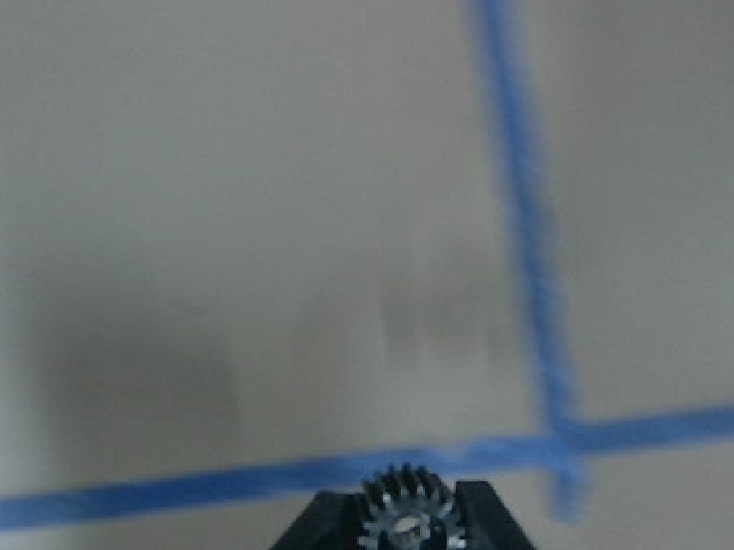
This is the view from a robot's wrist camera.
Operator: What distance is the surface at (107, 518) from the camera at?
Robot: Approximately 21.0 cm.
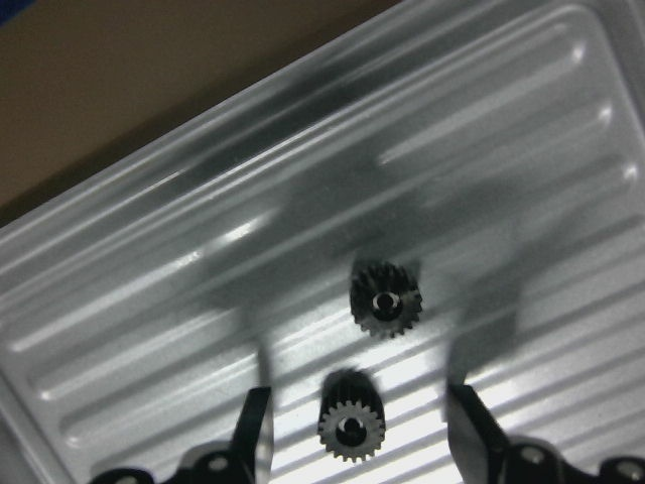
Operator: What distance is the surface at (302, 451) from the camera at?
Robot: Approximately 15.9 cm.
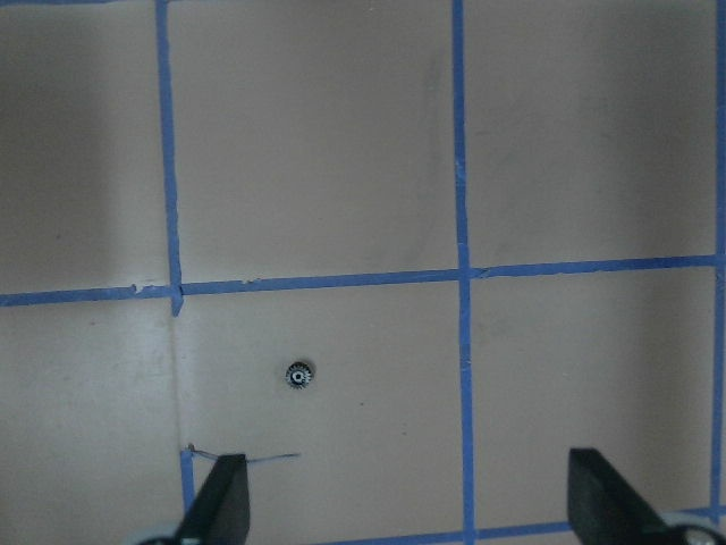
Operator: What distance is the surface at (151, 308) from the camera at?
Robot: Approximately 44.4 cm.
